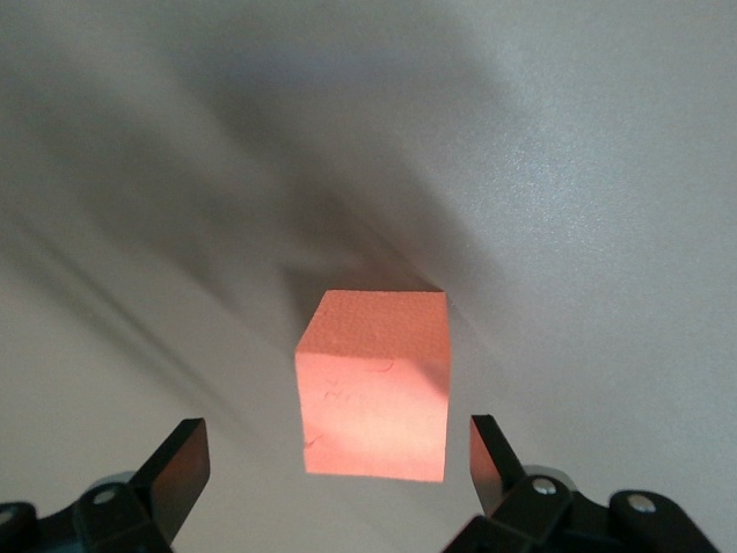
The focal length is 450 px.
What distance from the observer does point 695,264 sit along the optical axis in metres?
0.200

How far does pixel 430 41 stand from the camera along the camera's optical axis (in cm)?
18.5

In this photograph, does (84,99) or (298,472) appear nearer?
(84,99)

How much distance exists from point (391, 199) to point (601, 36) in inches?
4.20

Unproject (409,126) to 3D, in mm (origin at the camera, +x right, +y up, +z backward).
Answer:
(18, 66, -197)

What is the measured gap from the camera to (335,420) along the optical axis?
0.595 ft

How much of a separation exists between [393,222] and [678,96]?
0.127 meters

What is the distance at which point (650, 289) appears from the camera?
206 mm

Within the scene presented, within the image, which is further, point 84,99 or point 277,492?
point 277,492

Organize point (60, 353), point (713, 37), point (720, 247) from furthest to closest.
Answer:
point (60, 353) → point (720, 247) → point (713, 37)

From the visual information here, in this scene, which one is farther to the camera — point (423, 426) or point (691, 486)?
point (691, 486)

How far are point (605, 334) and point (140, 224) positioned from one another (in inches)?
9.39

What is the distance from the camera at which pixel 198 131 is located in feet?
0.687

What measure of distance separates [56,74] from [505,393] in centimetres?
26.9

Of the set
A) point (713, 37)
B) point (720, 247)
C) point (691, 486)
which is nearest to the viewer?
point (713, 37)

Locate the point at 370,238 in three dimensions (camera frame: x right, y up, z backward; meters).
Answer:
(0.001, 0.018, -0.216)

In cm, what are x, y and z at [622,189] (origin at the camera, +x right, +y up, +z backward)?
(11.1, 3.8, -19.4)

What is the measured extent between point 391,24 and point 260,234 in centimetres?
11.1

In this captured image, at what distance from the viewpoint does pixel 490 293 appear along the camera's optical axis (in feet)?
0.711

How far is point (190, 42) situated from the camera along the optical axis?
0.197 m

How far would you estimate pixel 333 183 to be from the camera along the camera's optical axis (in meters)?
0.209

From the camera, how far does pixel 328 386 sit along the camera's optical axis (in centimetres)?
17.7

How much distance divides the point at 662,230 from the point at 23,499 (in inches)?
16.57
